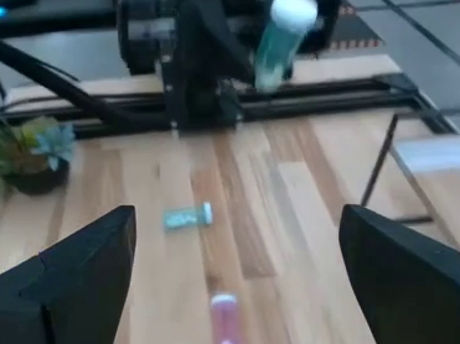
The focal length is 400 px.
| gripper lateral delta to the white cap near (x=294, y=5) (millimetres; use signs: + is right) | 41 |
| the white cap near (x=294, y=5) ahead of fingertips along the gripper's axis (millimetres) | 146 |
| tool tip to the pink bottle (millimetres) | 340 |
